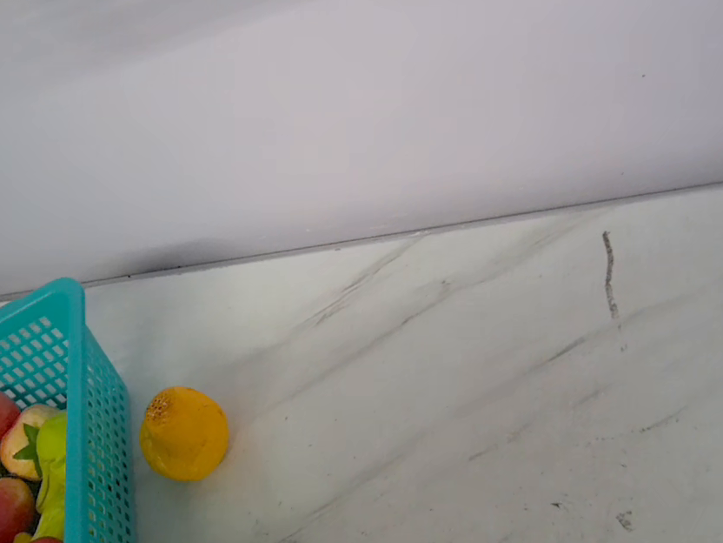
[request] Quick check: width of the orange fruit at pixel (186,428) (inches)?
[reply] 2.6 inches
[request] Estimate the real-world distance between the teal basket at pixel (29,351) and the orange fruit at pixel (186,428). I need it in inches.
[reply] 7.3 inches
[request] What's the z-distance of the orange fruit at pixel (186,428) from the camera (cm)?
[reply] 41.1 centimeters
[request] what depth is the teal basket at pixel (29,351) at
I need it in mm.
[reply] 500 millimeters
